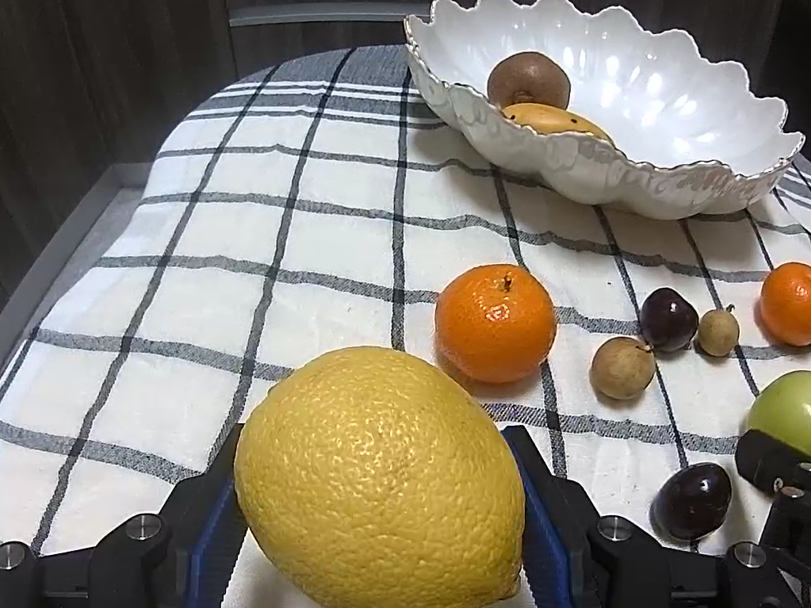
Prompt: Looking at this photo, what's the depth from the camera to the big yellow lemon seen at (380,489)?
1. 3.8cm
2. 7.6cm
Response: 2

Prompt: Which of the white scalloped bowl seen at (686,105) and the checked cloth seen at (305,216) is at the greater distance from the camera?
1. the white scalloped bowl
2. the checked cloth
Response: 1

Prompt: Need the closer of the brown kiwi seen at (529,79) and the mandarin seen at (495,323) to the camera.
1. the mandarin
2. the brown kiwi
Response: 1

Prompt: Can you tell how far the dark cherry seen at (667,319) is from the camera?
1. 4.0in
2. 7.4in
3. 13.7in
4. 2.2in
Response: 2

